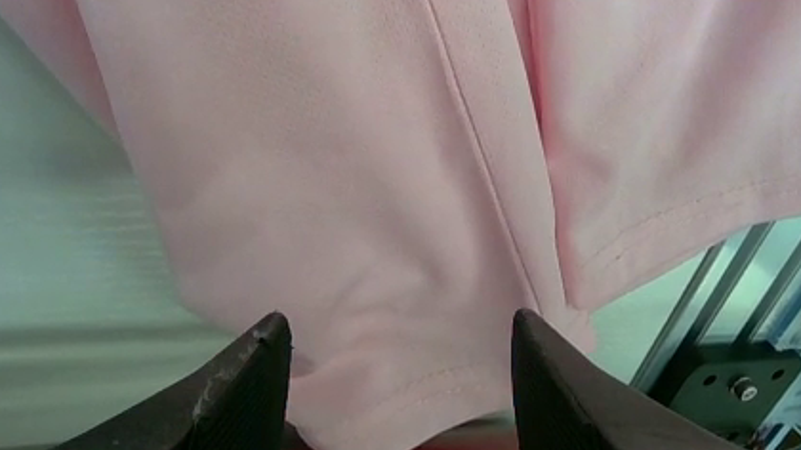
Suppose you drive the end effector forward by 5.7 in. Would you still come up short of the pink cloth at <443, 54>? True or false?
false
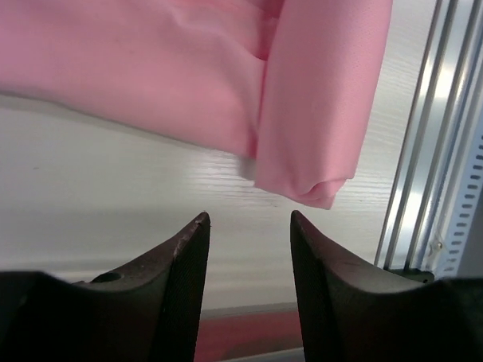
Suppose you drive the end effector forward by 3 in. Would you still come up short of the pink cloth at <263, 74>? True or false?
true
